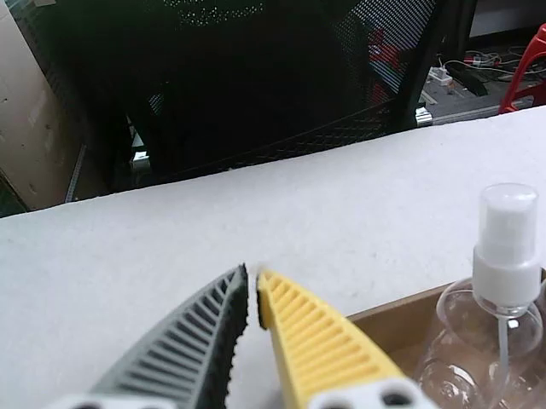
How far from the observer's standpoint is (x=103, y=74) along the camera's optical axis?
0.56 m

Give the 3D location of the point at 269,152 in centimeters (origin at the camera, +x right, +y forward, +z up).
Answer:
(-0.9, 69.2, 9.7)

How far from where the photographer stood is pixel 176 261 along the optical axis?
35.6cm

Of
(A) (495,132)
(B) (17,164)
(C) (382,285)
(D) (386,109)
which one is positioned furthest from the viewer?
(B) (17,164)

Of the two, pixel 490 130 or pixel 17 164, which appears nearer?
pixel 490 130

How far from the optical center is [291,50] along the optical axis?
546mm

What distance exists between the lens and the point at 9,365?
0.29 meters

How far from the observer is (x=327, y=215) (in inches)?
14.89

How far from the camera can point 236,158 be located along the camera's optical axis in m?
0.69

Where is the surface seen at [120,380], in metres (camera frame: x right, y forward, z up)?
(-0.032, 0.081, -0.037)

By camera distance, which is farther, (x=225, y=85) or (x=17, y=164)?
(x=17, y=164)

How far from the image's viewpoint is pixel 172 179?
0.72 meters

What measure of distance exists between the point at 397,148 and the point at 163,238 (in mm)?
278

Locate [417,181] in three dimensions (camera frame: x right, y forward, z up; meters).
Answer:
(0.148, 0.399, 0.025)

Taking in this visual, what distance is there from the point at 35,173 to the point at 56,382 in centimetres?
135.7

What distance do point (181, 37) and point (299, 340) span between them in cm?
49.8

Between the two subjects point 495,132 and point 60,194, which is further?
point 60,194

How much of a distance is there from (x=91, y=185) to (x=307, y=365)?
186.7 centimetres

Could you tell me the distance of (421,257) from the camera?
1.072 feet

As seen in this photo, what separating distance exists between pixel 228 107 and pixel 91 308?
380 mm

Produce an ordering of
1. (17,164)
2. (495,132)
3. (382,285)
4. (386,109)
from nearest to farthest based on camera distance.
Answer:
(382,285), (495,132), (386,109), (17,164)

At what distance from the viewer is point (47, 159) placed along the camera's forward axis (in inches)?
59.28

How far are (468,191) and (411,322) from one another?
19.5 cm
